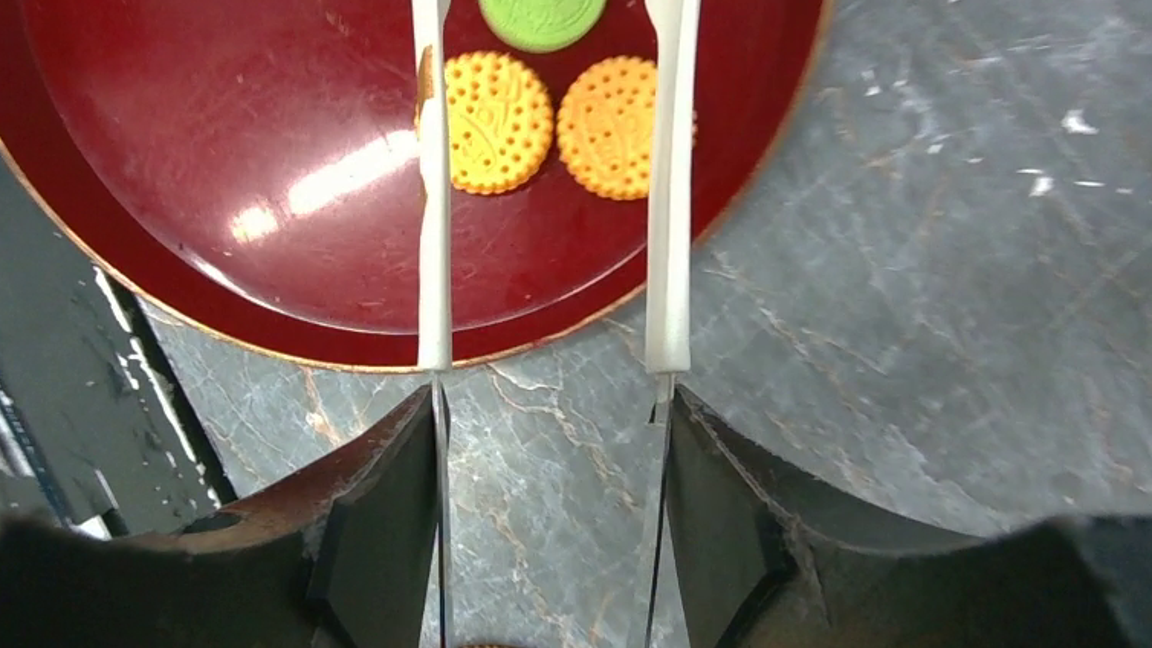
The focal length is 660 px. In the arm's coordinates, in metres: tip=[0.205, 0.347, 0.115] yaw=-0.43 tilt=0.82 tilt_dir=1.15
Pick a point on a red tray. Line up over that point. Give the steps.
Red tray: pixel (197, 115)
Going straight down, the gripper lands at: (559, 347)
Offset right in the picture: about -0.134 m
Offset up in the picture: about 0.087 m
Picture right, in the arm's axes = (cos(yaw), sin(yaw)) = (cos(-0.43), sin(-0.43)) = (0.909, -0.417)
Picture up, in the arm's axes = (-sin(yaw), cos(yaw)) = (0.417, 0.909)
Move = offset right * picture right + offset up * picture up = -0.134 * (0.909, -0.417) + 0.087 * (0.417, 0.909) = (-0.086, 0.135) m
New position = tip + move = (0.205, 0.347) + (-0.086, 0.135) = (0.119, 0.482) m
Length of the move = sqrt((-0.086)^2 + 0.135^2) = 0.160 m
Lined up before moving (within 0.02 m)? 0.160 >= 0.02, so no
